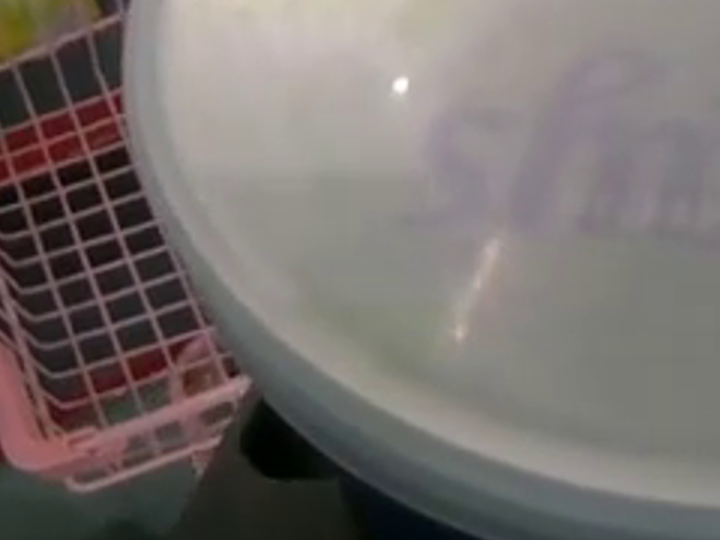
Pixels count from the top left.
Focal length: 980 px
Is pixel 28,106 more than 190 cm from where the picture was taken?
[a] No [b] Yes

a

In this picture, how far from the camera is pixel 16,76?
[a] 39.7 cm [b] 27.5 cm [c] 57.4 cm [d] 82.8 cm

d

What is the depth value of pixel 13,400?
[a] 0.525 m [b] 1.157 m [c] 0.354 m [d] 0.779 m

a

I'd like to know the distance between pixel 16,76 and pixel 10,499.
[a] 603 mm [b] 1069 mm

a

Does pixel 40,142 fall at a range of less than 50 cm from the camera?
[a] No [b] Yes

a

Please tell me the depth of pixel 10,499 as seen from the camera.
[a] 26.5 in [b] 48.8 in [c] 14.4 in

b

